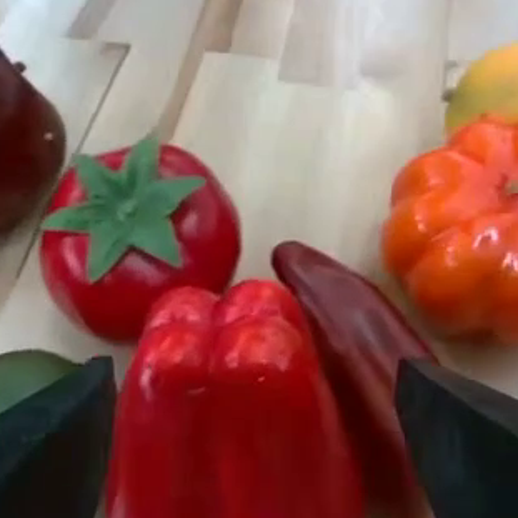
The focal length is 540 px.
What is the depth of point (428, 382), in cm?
9.2
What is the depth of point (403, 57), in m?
0.299
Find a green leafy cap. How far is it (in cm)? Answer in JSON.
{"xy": [137, 234], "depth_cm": 16.0}
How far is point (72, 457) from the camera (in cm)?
8.1
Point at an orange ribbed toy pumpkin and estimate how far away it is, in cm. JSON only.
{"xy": [513, 227], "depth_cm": 16.1}
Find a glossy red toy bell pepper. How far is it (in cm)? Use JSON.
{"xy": [239, 430], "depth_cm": 12.0}
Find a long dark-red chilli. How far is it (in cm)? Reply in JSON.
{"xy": [358, 350], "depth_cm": 16.9}
